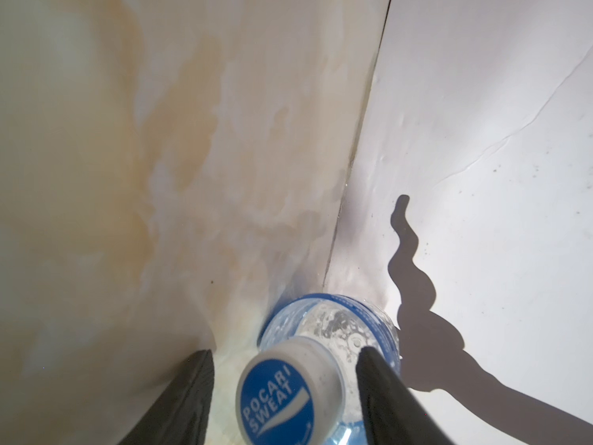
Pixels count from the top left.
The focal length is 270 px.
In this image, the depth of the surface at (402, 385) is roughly 3 inches.
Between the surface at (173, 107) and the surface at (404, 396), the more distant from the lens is the surface at (404, 396).
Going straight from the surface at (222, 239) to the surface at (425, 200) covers 6 inches.
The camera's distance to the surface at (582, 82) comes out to 5 inches.
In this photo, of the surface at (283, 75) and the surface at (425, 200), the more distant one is the surface at (425, 200).
